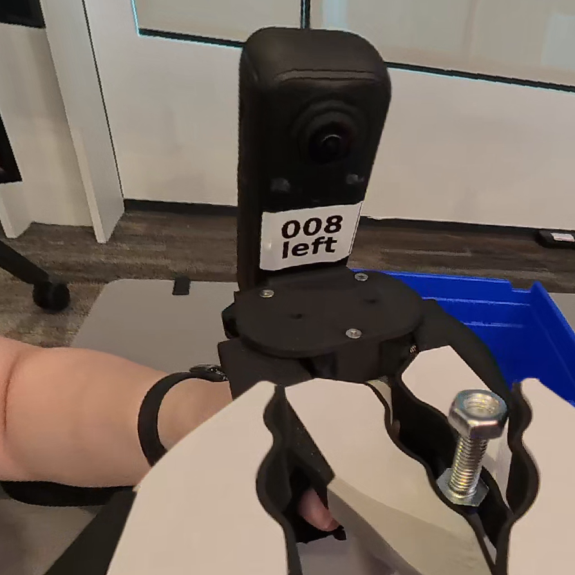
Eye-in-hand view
Prompt: how far away is the point at [217, 243] from the camera in this shot
In m, please. Digits only.
Response: 2.73

Prompt: The point at [418, 72] — depth (m)? Digits only.
Response: 2.72

Prompt: From the camera's point of view, is the point at [305, 561] or the point at [94, 4] farther away?
Response: point at [94, 4]

Prompt: What's the depth of the point at [454, 478] in this frame (m)? Digits only.
Response: 0.12

Prompt: Using depth, how far is the point at [418, 72] from the point at [94, 4] (m)? Digits only.
Response: 1.39

